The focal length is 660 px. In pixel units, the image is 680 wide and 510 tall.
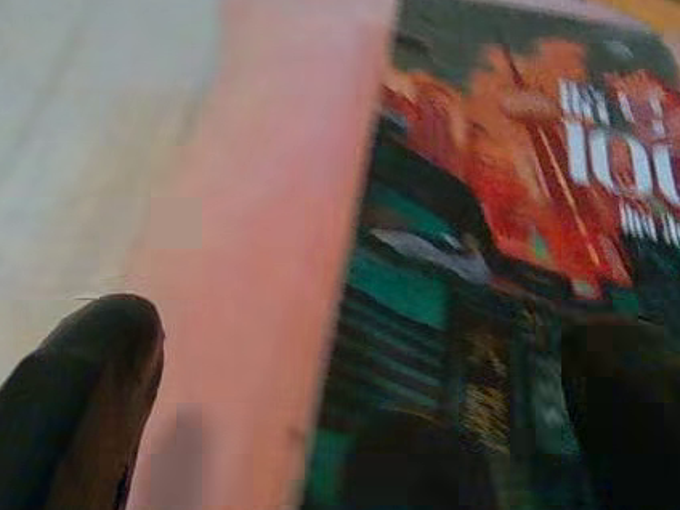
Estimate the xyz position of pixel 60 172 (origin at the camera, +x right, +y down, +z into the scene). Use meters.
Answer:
(-0.165, -0.048, 0.381)

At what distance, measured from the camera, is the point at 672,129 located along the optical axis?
0.663 ft

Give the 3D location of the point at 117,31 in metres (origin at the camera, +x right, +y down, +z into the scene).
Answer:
(-0.170, -0.170, 0.498)

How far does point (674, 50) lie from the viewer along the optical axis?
23.3cm

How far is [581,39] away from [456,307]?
12.9 cm

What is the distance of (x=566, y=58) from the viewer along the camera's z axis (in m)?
0.22

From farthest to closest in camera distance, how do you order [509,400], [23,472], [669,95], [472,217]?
[669,95]
[472,217]
[509,400]
[23,472]

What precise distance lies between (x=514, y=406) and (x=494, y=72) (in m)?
0.12

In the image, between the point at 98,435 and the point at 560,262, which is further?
the point at 560,262

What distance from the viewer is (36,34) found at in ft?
1.60

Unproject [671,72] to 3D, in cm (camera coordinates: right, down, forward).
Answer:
(10.9, -6.0, 22.2)

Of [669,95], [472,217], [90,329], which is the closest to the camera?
[90,329]

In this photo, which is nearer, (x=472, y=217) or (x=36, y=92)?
(x=472, y=217)

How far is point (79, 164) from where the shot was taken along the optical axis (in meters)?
0.39

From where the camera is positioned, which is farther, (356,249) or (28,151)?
(28,151)

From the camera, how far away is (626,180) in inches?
7.28

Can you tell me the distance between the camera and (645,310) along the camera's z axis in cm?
15.5

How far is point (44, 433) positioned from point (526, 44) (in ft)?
0.68

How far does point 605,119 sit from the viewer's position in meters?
0.20

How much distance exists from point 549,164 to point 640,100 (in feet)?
0.16

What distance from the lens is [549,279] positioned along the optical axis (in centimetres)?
16.1

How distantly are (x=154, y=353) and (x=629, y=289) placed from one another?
11.5 centimetres

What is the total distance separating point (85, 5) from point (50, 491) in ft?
1.78
